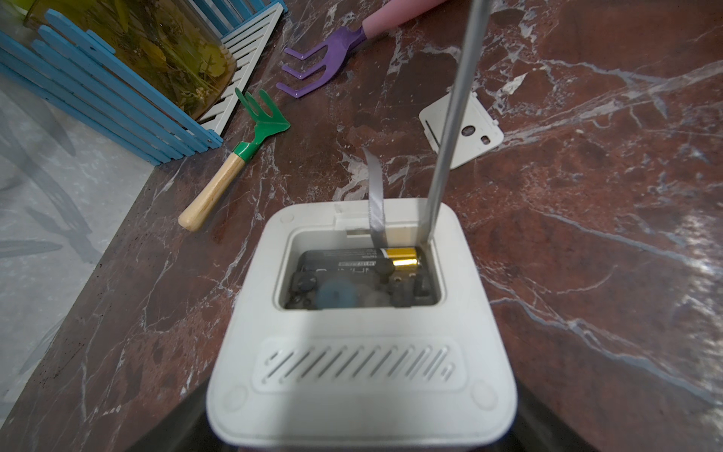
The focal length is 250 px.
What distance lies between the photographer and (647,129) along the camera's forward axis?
0.390ft

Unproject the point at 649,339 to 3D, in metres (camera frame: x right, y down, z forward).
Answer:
(0.105, 0.039, 0.092)

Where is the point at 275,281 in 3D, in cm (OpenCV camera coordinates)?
(-3.0, 1.9, 8.9)

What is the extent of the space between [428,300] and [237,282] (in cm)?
18.1

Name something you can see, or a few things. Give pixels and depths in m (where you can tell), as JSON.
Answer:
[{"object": "small white cover plate", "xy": [475, 117], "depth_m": 0.166}, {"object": "battery", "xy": [353, 260]}, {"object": "grey ribbon", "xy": [375, 187]}, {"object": "red-brown marble worktop", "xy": [586, 274], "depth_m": 0.108}, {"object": "alarm", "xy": [364, 352], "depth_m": 0.070}]

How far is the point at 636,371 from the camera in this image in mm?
90

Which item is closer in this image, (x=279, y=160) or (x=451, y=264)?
(x=451, y=264)

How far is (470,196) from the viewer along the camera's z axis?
5.79 inches

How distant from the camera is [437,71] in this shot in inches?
8.04

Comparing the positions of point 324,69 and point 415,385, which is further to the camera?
point 324,69

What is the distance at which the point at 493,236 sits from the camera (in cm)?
13.2

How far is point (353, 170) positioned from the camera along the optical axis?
0.204 meters

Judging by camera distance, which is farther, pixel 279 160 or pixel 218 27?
pixel 218 27

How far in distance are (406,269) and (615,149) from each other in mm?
118

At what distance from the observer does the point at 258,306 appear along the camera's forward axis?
82 millimetres

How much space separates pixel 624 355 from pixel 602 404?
0.061ft

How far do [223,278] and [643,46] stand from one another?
31.8cm

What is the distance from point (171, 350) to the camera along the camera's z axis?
221 millimetres
